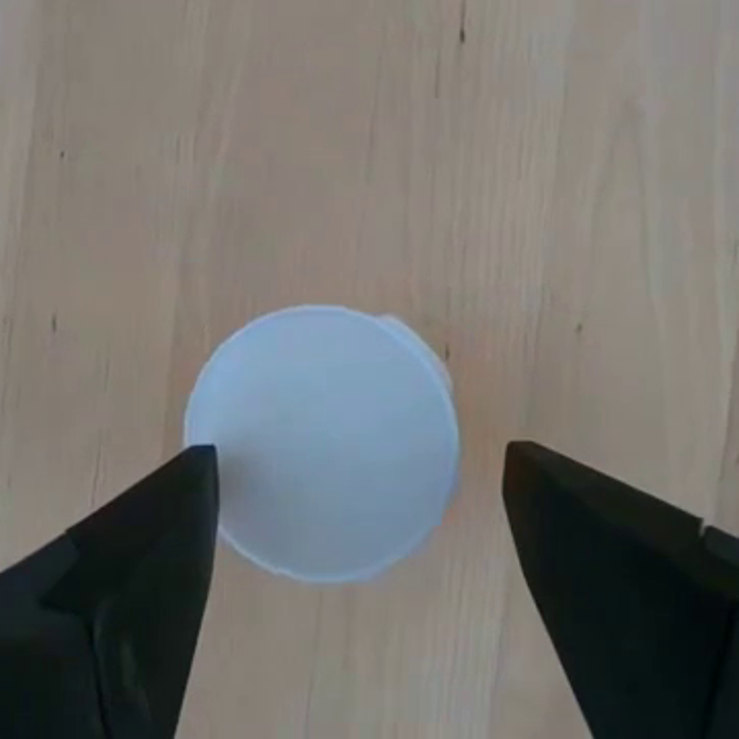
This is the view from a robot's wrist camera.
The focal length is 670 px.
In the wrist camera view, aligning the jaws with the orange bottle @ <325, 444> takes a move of 8 mm left and 8 mm up.
